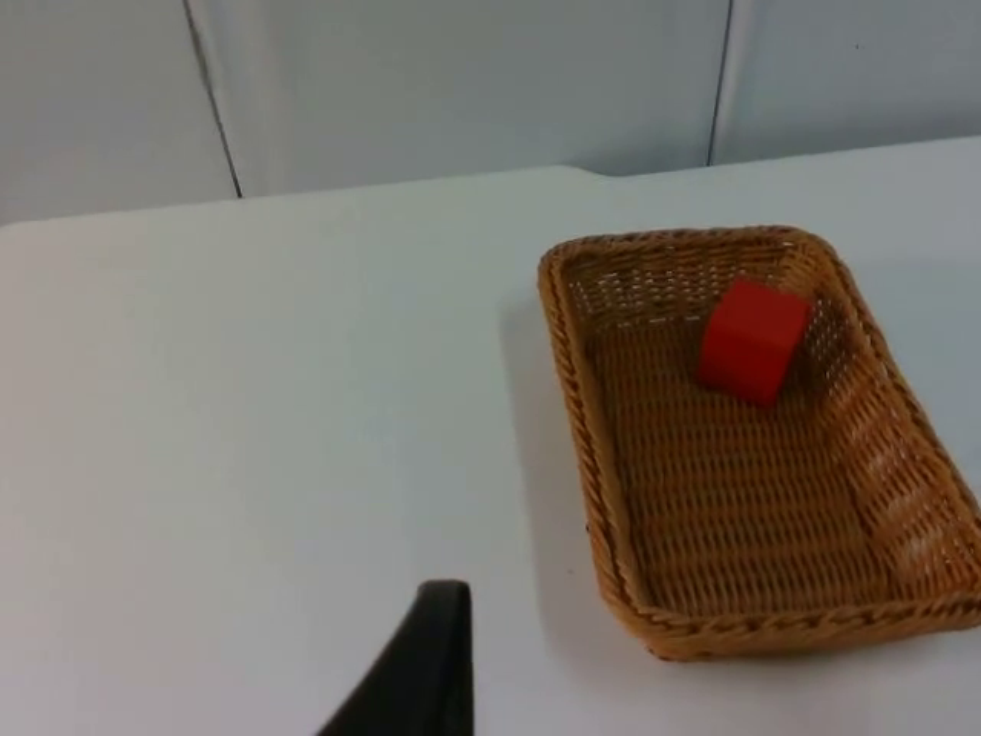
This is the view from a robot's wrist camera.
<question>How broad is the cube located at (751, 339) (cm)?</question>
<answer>roughly 4.9 cm</answer>
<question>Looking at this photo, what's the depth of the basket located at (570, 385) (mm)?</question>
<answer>roughly 516 mm</answer>
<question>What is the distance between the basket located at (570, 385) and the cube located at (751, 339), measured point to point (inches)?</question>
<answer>roughly 4.3 in</answer>
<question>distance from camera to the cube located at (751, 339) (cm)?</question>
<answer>roughly 53.5 cm</answer>
